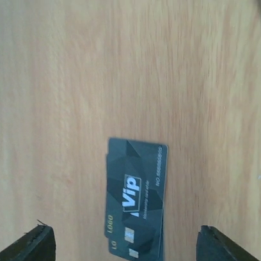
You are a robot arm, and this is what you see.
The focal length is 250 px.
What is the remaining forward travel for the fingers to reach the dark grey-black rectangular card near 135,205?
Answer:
8.3 centimeters
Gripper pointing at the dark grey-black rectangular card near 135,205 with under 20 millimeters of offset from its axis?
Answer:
no
